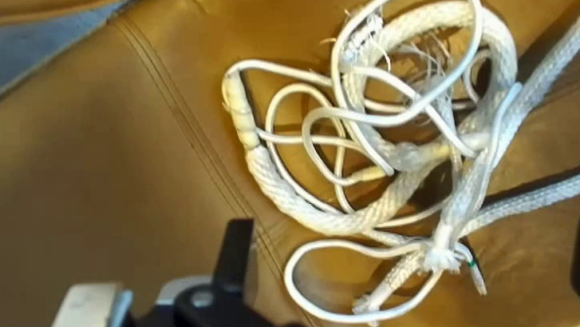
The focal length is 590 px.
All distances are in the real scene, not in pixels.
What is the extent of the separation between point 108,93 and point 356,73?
17.4cm

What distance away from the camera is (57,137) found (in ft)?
1.180

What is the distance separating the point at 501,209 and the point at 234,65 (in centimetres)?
23.3

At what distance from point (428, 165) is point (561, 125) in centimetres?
10.0

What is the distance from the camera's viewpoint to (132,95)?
414 mm

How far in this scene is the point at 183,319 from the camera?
4.43 inches

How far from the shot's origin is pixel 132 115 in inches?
16.19

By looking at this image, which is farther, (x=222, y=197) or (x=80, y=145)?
(x=222, y=197)

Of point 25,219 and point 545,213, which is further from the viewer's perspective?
point 545,213

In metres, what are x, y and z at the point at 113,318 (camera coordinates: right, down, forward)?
(-0.033, 0.029, 0.109)

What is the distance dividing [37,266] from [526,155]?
33.9 centimetres

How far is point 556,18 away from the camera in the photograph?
0.398 m

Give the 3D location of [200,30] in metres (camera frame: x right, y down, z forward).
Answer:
(-0.066, -0.098, 0.441)

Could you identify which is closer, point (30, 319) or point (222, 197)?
point (30, 319)

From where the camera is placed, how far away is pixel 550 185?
43.6 cm

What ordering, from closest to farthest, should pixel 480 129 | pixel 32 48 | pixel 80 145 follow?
1. pixel 80 145
2. pixel 480 129
3. pixel 32 48

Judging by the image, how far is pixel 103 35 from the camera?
1.363 feet

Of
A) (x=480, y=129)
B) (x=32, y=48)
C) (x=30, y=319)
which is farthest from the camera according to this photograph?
(x=32, y=48)

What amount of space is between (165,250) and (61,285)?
8.5cm

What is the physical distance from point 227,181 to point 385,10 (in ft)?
0.583

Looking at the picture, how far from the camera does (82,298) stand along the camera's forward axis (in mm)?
116

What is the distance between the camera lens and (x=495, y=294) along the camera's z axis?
1.554 ft

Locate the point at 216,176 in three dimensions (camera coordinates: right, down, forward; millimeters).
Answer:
(-57, 10, 462)
